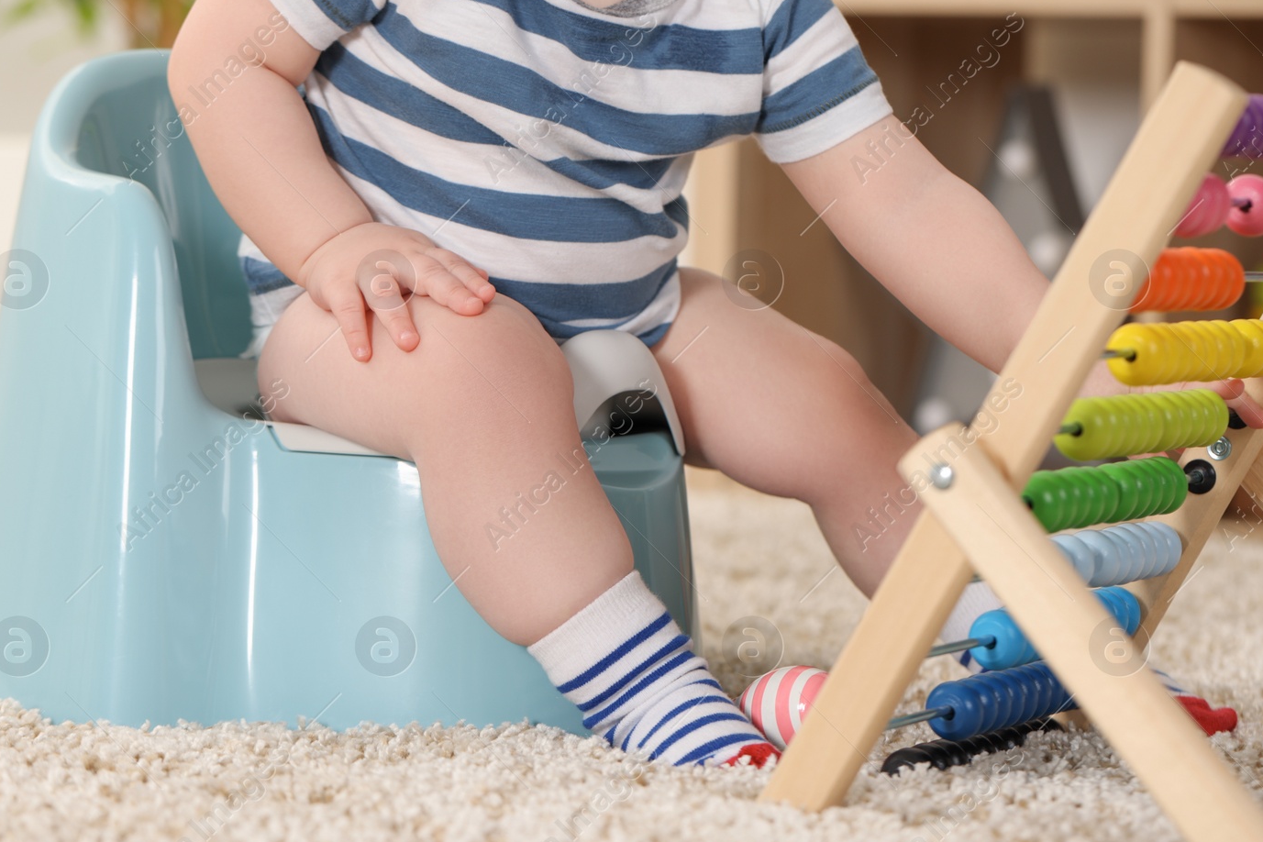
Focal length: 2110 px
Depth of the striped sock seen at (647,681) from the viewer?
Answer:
844 mm
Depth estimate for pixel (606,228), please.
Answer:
970 mm
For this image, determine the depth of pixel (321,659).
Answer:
901 mm
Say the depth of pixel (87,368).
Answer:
914 mm
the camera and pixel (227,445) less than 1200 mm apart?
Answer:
yes
